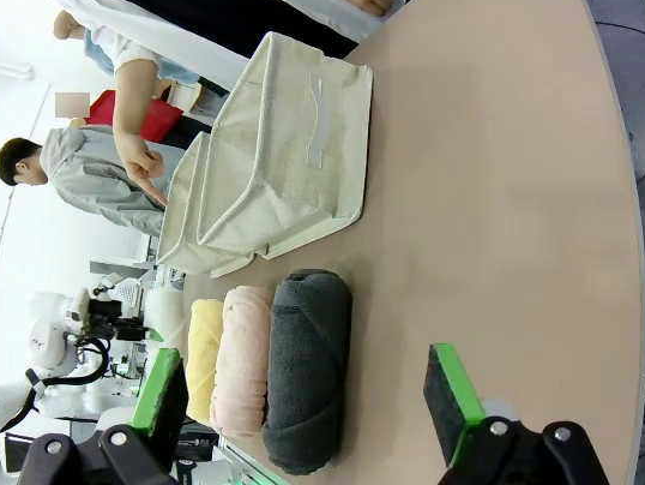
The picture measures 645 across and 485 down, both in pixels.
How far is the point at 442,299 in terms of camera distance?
35.1 centimetres

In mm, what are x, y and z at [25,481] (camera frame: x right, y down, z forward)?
(-66, 53, 70)

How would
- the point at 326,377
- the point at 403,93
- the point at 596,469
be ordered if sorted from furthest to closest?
the point at 403,93
the point at 326,377
the point at 596,469

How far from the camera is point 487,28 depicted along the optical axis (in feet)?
1.191

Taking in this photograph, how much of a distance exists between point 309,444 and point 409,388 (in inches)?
4.65

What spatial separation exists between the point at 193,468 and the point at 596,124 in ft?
3.570

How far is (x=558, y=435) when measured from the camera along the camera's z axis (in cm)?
8.8

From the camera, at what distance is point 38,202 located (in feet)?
12.894

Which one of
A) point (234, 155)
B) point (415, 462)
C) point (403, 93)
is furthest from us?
point (234, 155)

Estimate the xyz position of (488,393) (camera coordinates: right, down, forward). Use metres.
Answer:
(0.120, 0.109, 0.287)

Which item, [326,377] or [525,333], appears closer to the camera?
[525,333]

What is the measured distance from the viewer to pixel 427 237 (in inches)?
15.20

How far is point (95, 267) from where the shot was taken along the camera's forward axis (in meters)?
2.606

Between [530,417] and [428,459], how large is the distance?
103 millimetres

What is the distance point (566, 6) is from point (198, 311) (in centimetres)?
70.8

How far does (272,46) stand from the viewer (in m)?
0.449

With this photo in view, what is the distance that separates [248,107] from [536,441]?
2.130 feet

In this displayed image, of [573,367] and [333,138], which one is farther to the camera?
[333,138]

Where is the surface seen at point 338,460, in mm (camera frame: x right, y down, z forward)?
(18, 229, 419)

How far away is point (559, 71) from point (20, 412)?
1075mm

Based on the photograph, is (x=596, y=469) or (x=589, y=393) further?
(x=589, y=393)

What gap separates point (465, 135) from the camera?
36.6cm

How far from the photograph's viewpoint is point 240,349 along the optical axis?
570mm
